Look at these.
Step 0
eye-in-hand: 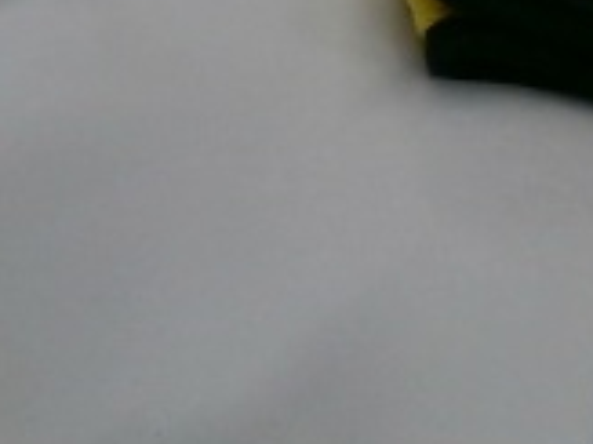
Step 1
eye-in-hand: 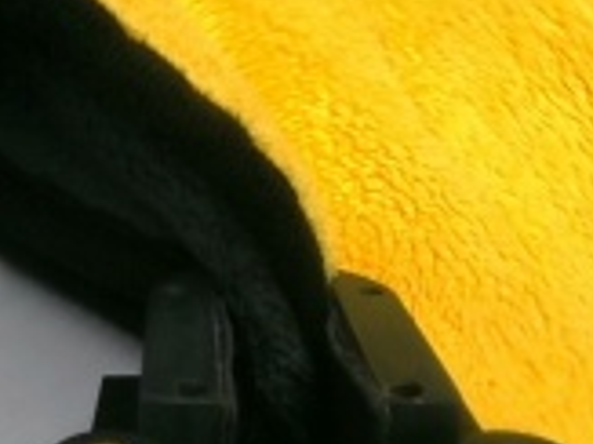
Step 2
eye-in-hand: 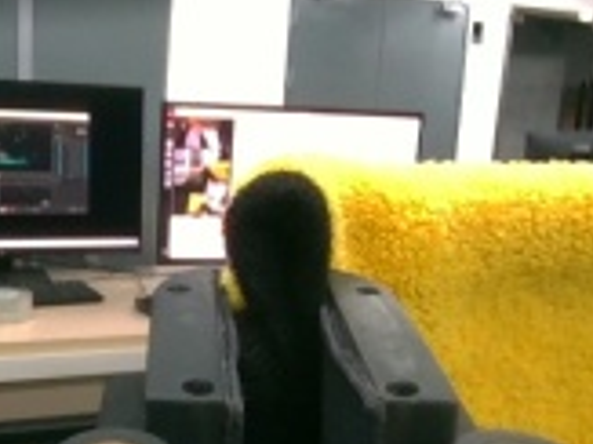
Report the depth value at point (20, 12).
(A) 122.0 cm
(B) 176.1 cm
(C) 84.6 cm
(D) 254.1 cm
B
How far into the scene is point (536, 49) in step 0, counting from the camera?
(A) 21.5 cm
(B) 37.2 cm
A
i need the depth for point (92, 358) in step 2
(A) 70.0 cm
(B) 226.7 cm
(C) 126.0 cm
C
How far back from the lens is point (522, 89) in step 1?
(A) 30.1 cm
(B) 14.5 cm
B
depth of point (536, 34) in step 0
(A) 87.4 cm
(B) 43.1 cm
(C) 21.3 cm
C
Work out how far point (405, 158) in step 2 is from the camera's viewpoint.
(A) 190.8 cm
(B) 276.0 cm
A
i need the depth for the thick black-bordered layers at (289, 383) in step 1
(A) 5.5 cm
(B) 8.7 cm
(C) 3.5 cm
B
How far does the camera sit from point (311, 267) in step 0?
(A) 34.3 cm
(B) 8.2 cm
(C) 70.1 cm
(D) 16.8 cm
D
